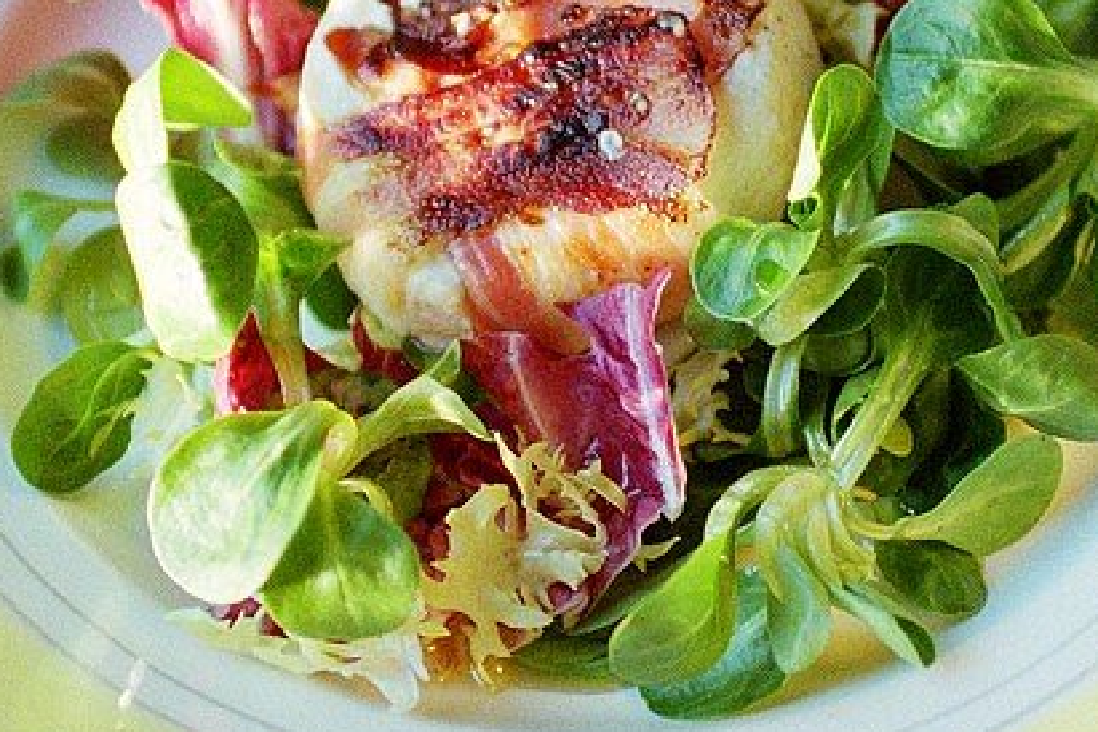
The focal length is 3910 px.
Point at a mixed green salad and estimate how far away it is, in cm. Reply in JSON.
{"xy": [653, 380], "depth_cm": 55.3}
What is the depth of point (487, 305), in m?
0.57
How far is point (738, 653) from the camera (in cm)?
53.6
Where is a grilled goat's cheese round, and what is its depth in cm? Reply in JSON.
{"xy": [551, 97], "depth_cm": 57.3}
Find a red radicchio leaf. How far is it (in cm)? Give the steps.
Position in the image: (594, 410)
Opposite edges: (573, 305), (637, 551)
Apparent size = √((637 - 573)² + (551 - 305)²) = 254 px
Physical size ≈ 3.6 cm
Distance from the camera = focal length × physical size / apparent size = 3910 × 3.6 / 254 = 55.4 cm
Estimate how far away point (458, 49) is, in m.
0.58
